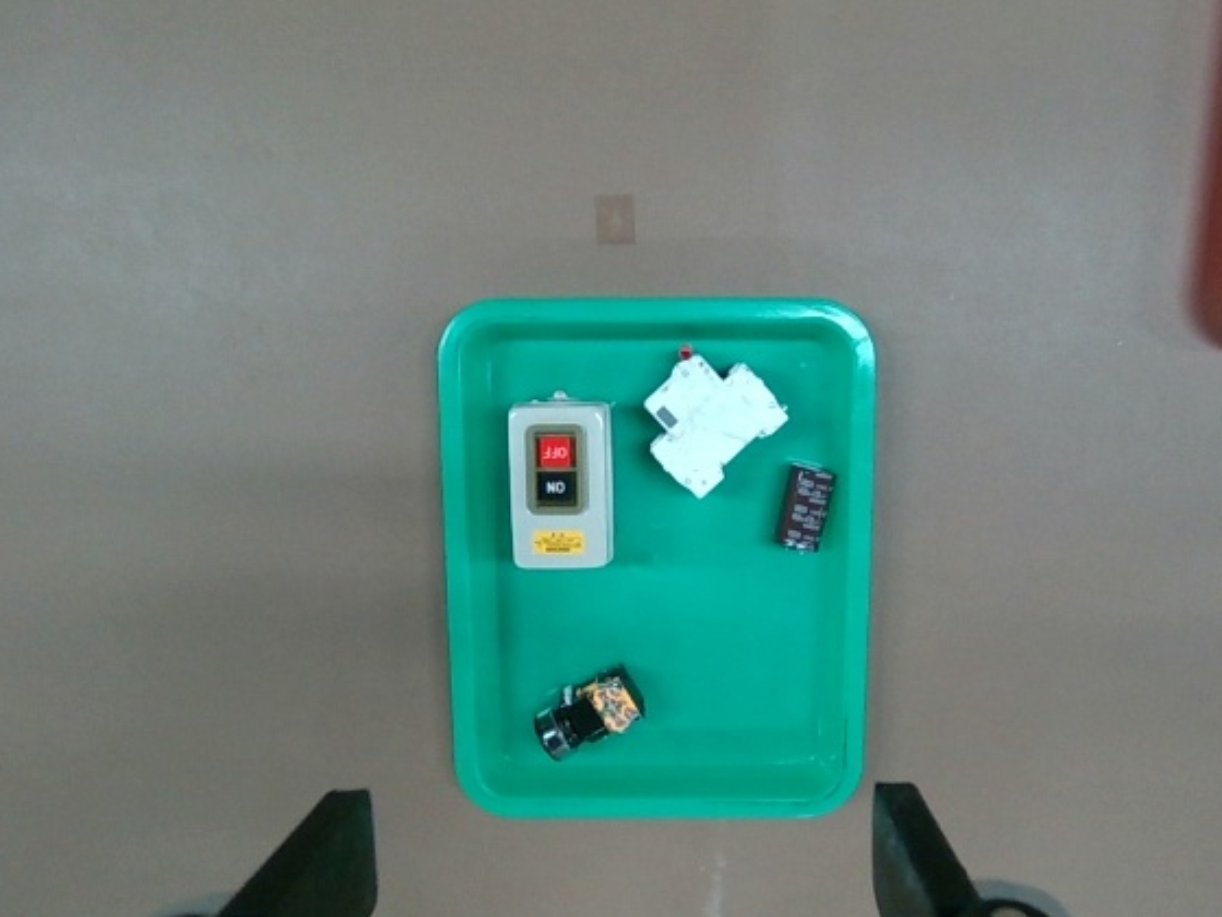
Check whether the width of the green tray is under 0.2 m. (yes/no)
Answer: no
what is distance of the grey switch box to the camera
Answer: ~0.493 m
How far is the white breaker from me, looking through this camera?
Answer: ~0.505 m
